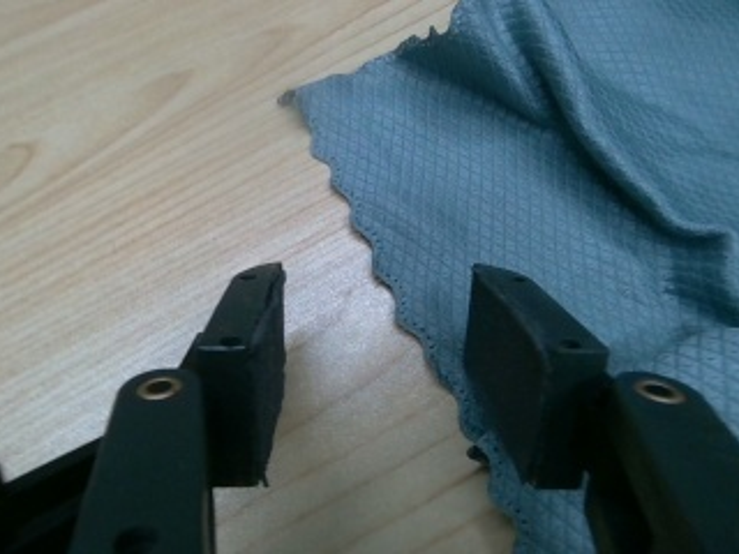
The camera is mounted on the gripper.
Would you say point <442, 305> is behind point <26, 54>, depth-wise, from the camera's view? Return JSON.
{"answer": false}
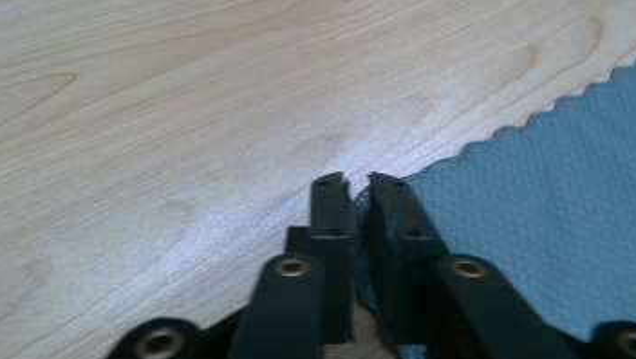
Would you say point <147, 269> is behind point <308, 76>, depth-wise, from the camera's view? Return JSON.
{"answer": false}
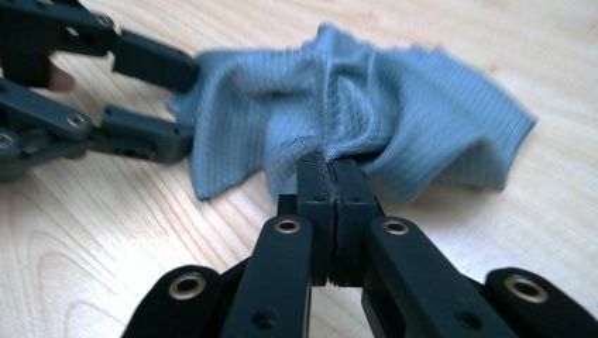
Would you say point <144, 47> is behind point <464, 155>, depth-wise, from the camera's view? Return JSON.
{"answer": true}
